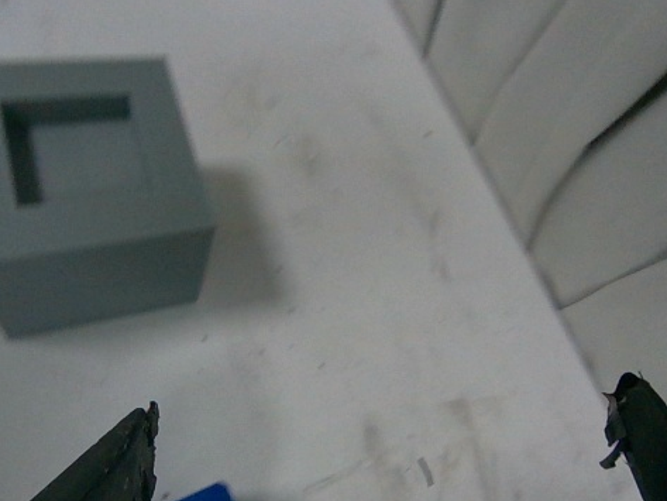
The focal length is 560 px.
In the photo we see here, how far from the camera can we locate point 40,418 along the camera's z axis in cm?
23.8

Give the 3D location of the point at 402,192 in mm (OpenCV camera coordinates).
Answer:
(44, -37, 369)

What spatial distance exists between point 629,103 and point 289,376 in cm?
20.4

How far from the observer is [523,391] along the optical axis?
0.33 m

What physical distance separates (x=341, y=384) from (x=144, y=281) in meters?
0.11

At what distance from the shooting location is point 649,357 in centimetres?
29.6

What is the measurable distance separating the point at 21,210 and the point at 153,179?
49 mm

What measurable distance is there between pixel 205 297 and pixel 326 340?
0.07 m

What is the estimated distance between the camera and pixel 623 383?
0.352 feet

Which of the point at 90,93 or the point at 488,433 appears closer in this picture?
the point at 90,93

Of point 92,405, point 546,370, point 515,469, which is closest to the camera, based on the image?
point 92,405

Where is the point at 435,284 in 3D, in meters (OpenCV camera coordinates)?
(0.061, 0.021, 0.342)

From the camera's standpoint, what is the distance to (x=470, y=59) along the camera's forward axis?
37.6 centimetres

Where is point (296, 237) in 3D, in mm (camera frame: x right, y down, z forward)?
(-21, -7, 326)

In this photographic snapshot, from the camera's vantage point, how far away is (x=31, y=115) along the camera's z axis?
0.744ft

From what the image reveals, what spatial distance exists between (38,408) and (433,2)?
0.35 metres

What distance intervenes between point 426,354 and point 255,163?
0.498 ft

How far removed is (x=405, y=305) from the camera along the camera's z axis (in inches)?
12.93

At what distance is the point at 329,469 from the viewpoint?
269 millimetres

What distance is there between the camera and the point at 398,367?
30.8 centimetres

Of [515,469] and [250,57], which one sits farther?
[250,57]

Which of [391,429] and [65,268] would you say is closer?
[65,268]

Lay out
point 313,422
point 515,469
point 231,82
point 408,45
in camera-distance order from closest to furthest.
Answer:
point 313,422, point 515,469, point 231,82, point 408,45
